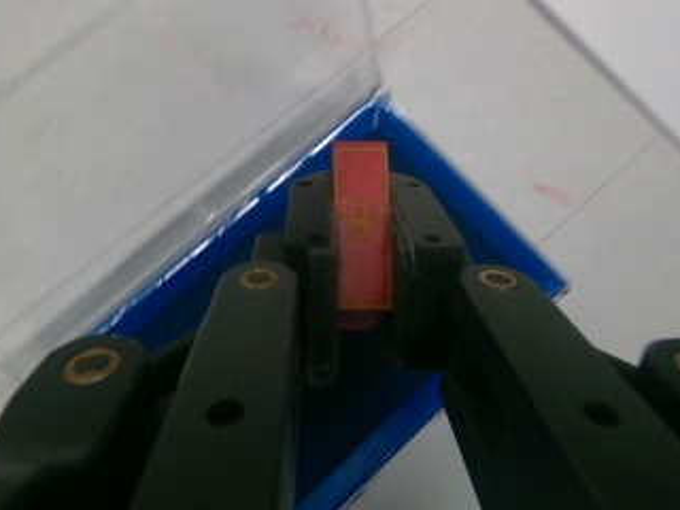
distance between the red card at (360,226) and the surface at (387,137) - 2.1 in.
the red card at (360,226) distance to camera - 4.0 in.
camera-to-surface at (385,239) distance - 4.0 in.
